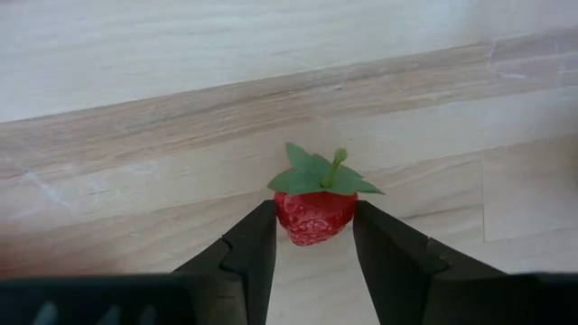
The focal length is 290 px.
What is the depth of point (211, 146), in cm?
12.4
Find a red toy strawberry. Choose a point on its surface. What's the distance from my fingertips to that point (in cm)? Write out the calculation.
Where the fingertips would meet: at (318, 216), depth ≈ 11.0 cm
Red toy strawberry: at (316, 189), depth ≈ 10.4 cm
Forward = object depth - fingertip depth = 10.4 - 11.0 = -0.6 cm
Right of the fingertips ≈ -0.1 cm
Down from the fingertips ≈ -1.1 cm
Straight-line distance = √(forward² + right² + down²) = √((-0.6)² + (-0.1)² + (-1.1)²) = 1.3 cm
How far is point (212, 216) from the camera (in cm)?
13.0
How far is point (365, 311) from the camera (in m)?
0.15
